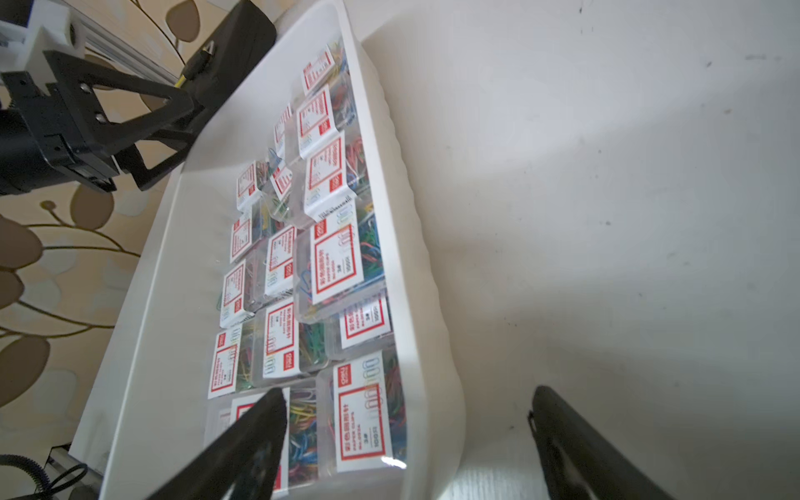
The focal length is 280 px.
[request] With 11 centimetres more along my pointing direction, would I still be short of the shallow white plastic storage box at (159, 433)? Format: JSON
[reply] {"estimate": false}
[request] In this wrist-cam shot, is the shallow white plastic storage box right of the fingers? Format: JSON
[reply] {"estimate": false}
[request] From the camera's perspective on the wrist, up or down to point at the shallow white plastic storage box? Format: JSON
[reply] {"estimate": "down"}
